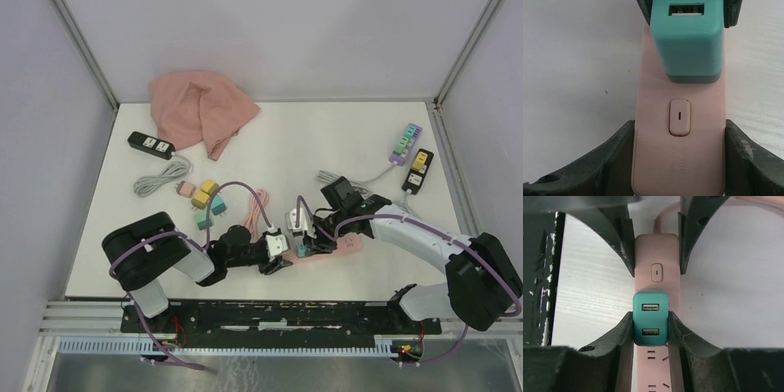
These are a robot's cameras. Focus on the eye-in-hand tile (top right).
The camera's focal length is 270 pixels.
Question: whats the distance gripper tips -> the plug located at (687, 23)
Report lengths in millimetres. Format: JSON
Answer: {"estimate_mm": 73}

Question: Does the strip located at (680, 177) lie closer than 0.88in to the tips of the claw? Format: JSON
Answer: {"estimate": false}

